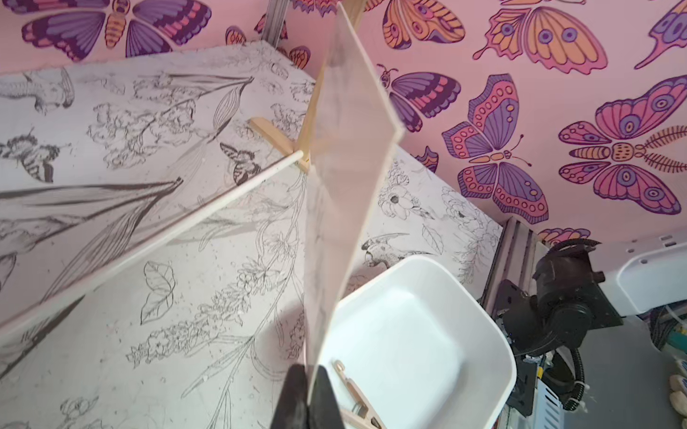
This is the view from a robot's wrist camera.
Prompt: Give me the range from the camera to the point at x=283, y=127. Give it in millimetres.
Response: around 590 mm

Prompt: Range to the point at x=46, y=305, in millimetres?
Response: around 250 mm

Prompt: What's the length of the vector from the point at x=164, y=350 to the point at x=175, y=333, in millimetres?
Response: around 18 mm

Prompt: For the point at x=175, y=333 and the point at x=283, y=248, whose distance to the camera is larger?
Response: the point at x=283, y=248

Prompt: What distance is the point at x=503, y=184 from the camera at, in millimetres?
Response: around 711 mm

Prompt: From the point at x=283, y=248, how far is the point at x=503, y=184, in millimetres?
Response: around 518 mm

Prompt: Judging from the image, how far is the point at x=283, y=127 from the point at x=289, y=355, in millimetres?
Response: around 393 mm

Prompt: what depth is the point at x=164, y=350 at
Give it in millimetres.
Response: around 288 mm

